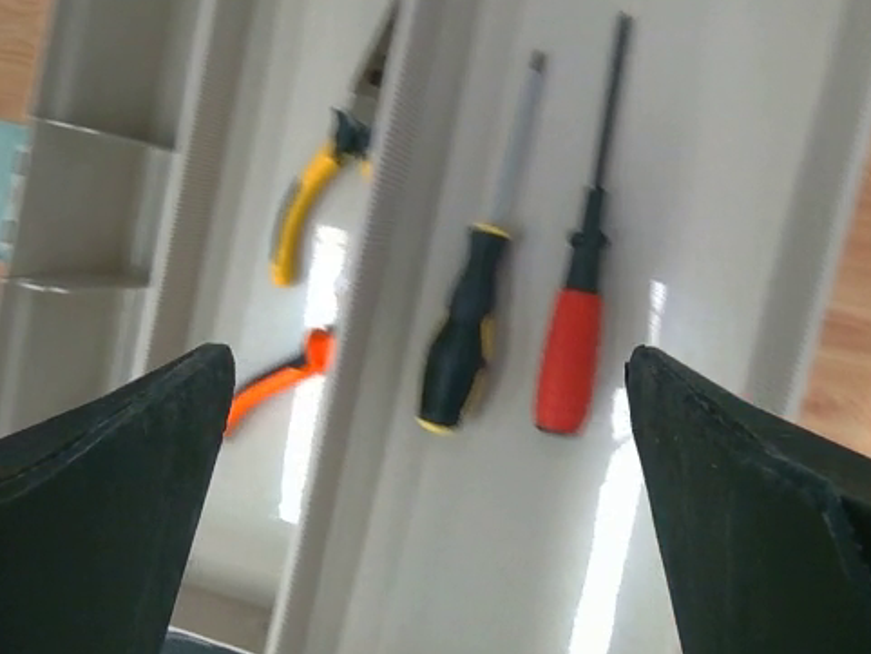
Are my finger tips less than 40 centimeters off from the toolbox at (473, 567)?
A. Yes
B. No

A

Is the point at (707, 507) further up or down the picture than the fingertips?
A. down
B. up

A

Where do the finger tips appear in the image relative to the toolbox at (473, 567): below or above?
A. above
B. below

A

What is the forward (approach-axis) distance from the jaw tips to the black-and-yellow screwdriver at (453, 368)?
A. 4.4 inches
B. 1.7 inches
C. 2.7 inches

C

